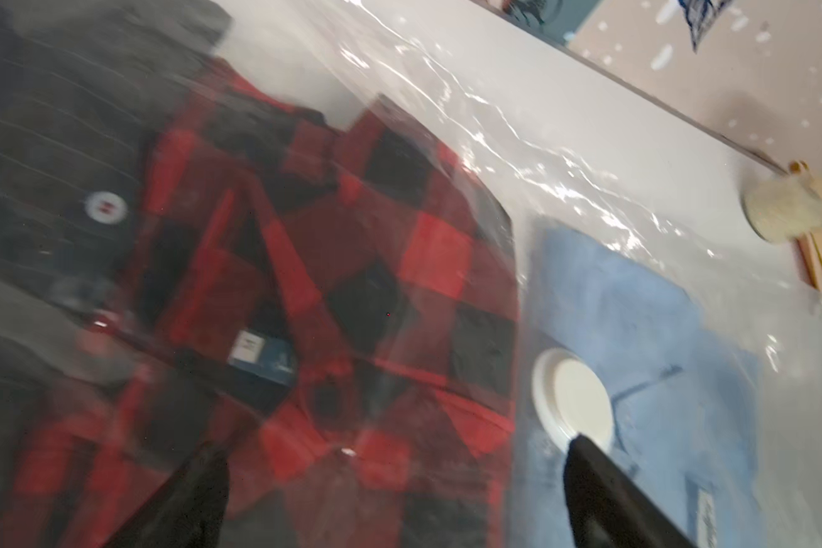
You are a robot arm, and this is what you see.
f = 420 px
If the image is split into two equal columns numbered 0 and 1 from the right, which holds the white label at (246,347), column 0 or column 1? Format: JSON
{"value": "column 1"}

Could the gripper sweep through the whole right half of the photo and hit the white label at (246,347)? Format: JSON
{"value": "no"}

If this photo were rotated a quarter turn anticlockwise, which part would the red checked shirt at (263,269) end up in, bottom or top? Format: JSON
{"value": "bottom"}

